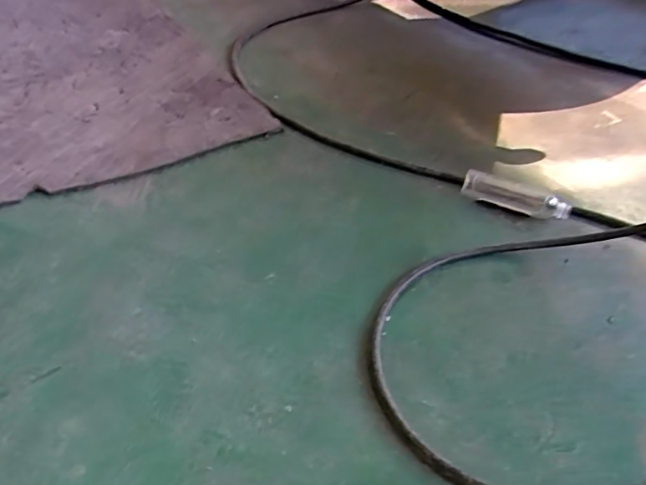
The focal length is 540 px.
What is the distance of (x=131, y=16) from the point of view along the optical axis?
1525 millimetres

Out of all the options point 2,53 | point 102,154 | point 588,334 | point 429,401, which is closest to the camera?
point 429,401

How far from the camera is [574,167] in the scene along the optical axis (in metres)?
1.133

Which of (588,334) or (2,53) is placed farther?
(2,53)

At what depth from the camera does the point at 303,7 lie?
5.573ft

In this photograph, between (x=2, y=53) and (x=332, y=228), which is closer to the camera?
(x=332, y=228)

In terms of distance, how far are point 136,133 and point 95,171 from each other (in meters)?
0.147

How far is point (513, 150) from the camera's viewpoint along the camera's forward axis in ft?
3.872

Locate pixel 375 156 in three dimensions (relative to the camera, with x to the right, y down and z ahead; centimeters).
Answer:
(11.0, -17.9, 111.9)

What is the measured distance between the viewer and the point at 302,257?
3.085ft

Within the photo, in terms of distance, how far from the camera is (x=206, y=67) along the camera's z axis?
4.546ft

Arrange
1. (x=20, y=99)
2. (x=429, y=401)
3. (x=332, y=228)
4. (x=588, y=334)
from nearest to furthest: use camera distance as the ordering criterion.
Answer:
1. (x=429, y=401)
2. (x=588, y=334)
3. (x=332, y=228)
4. (x=20, y=99)

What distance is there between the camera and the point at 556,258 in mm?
925

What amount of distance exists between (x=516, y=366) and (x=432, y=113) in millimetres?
692

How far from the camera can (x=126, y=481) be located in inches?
25.86

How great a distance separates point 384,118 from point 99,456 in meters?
0.917

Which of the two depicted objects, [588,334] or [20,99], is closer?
[588,334]

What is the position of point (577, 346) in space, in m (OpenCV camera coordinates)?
(0.386, 0.158, 0.813)

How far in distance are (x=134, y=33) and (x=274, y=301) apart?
97.7cm

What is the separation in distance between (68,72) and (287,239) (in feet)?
2.512

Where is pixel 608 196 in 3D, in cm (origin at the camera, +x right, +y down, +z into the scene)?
(56.2, -9.0, 105.6)

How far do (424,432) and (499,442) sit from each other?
97 millimetres

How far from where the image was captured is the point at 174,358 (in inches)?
30.73
